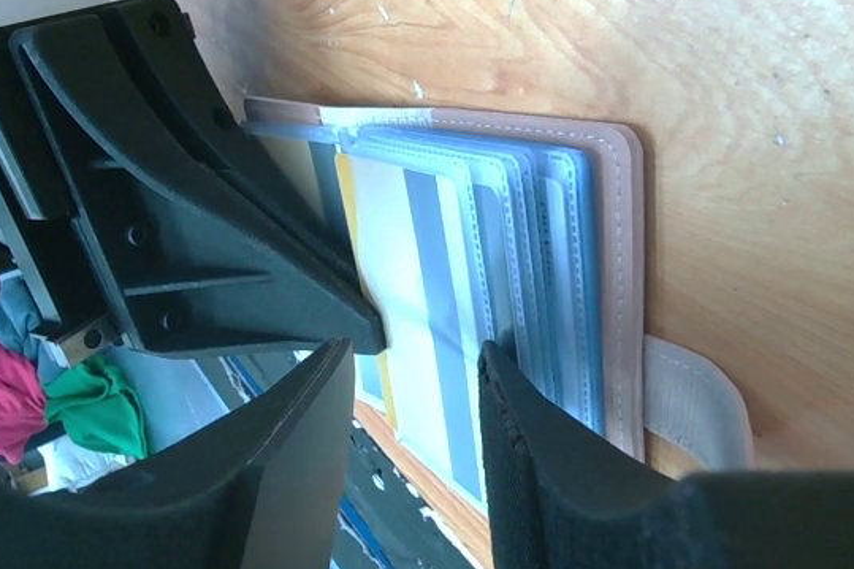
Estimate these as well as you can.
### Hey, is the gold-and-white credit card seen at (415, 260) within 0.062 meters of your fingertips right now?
yes

